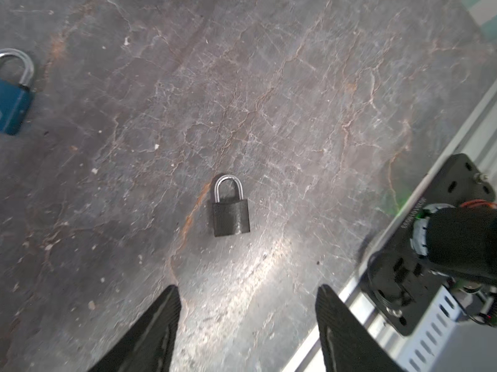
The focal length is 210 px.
After rotating the picture a whole turn, is the black padlock at (231, 212) on the right or left of the blue padlock at (5, 101)? Answer in JSON. -> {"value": "right"}
If a scanner swept across the photo starting from its right edge, which would it reach first, the blue padlock at (5, 101) or the black padlock at (231, 212)? Answer in JSON. -> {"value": "the black padlock"}
